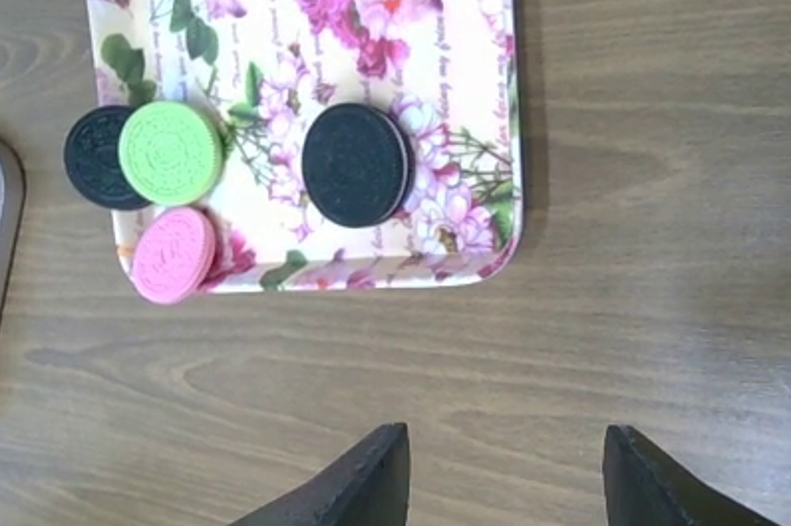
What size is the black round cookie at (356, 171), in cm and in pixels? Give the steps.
Real size ≈ 4.5 cm
Endpoints: (356, 104), (356, 227)
Apparent size = 227 - 104 = 123 px
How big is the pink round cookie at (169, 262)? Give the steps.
Real size ≈ 4.4 cm
Endpoints: (151, 301), (196, 210)
Apparent size = sqrt((196 - 151)^2 + (301 - 210)^2) = 102 px
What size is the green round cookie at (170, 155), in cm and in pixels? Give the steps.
Real size ≈ 4.3 cm
Endpoints: (170, 104), (170, 205)
Apparent size = 205 - 104 = 101 px
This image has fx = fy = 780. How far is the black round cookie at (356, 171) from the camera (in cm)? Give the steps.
Distance from the camera = focal length * real size / apparent size = 780 * 4.5 / 123 = 28.5 cm
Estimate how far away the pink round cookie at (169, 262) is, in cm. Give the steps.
Distance from the camera = focal length * real size / apparent size = 780 * 4.4 / 102 = 33.6 cm
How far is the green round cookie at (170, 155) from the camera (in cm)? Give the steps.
Distance from the camera = focal length * real size / apparent size = 780 * 4.3 / 101 = 33.2 cm
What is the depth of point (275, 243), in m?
0.329
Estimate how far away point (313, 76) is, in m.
0.305
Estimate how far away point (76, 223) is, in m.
0.400
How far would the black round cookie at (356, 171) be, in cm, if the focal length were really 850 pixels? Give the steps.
Distance from the camera = focal length * real size / apparent size = 850 * 4.5 / 123 = 31.1 cm
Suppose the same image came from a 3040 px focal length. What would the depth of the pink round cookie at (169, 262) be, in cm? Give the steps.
Distance from the camera = focal length * real size / apparent size = 3040 * 4.4 / 102 = 131.1 cm
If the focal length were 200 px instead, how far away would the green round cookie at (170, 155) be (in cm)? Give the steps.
Distance from the camera = focal length * real size / apparent size = 200 * 4.3 / 101 = 8.5 cm
